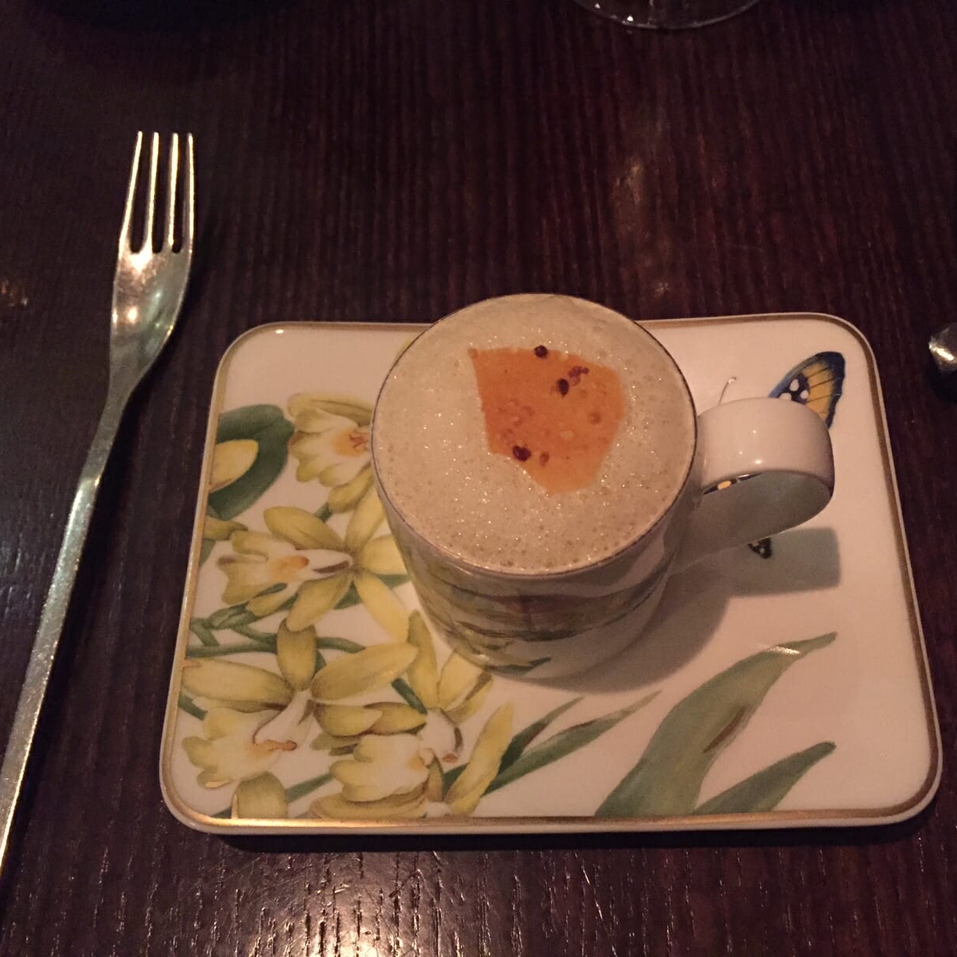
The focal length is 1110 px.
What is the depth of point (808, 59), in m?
0.335
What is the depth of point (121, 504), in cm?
25.9
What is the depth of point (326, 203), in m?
0.309
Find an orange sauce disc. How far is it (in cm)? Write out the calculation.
Position in the image: (548, 412)
Edge pixels: (471, 349), (602, 457)
Size in pixels = sqrt((602 - 471)^2 + (457 - 349)^2) = 170 px
Physical size: about 3.0 cm
Distance from the camera = focal length * physical size / size in pixels = 1110 * 3.0 / 170 = 19.6 cm
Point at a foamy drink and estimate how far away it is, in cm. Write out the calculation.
Position in the image: (534, 434)
Edge pixels: (374, 444), (693, 424)
Size in pixels = sqrt((693 - 374)^2 + (444 - 424)^2) = 320 px
Physical size: about 5.6 cm
Distance from the camera = focal length * physical size / size in pixels = 1110 * 5.6 / 320 = 19.4 cm
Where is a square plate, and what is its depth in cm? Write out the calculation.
Position in the image: (575, 748)
Edge pixels: (180, 627), (919, 639)
Size in pixels = sqrt((919 - 180)^2 + (639 - 627)^2) = 739 px
Physical size: about 15.1 cm
Distance from the camera = focal length * physical size / size in pixels = 1110 * 15.1 / 739 = 22.7 cm
